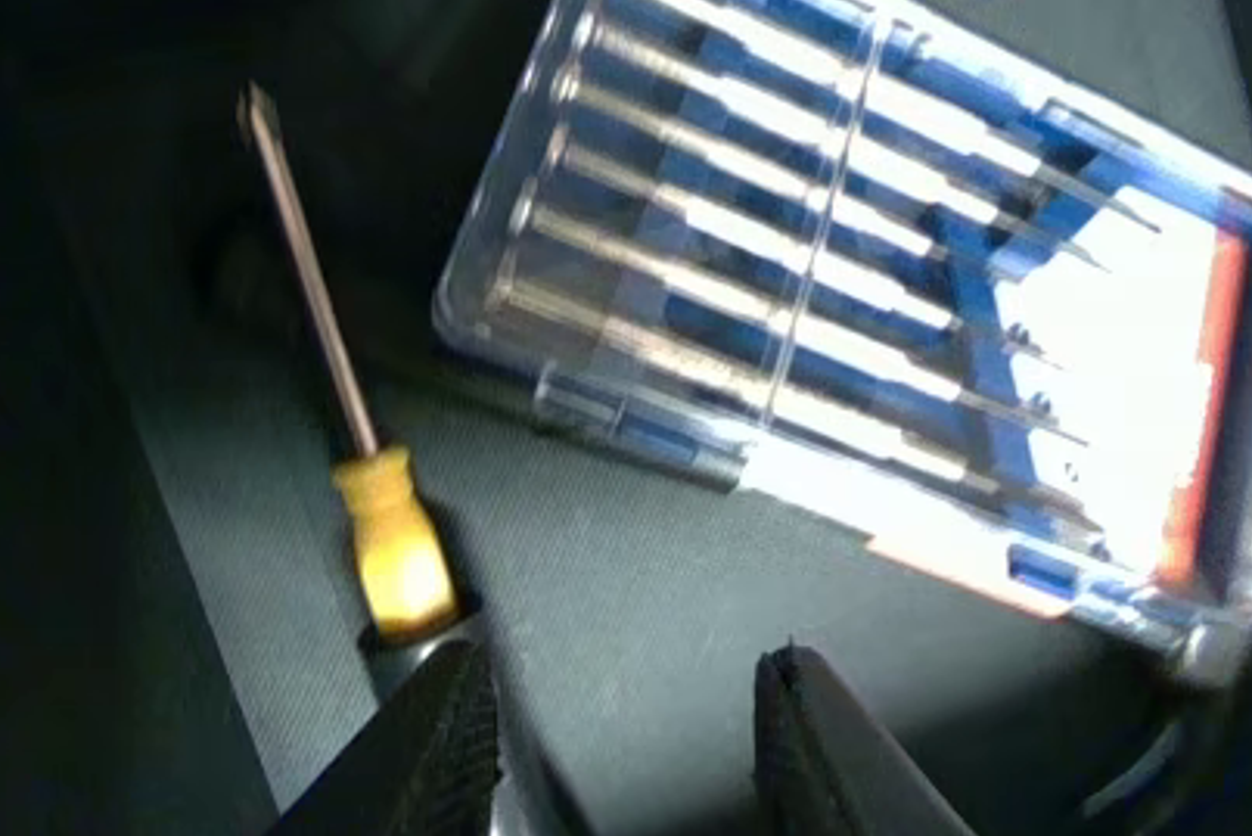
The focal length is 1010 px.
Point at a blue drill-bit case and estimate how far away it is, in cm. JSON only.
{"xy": [852, 271], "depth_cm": 14.6}
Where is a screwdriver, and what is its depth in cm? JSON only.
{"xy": [402, 567], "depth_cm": 13.4}
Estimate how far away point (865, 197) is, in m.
0.148
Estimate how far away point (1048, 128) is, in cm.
15.9
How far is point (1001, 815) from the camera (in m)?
0.171
